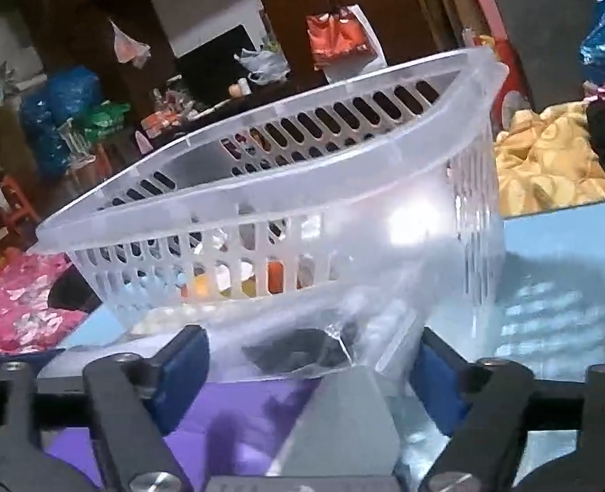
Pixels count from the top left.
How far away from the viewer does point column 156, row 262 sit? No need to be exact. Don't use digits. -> twenty-five centimetres
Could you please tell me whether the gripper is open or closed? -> The gripper appears to be open, with its two fingers apart.
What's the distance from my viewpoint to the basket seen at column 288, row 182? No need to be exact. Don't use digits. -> eighteen centimetres
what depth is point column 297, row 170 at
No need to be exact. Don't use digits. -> seventeen centimetres
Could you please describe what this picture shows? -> A gripper faces a translucent white plastic basket and a clear plastic package on a light blue surface, with a cluttered room full of bags and fabrics in the background.
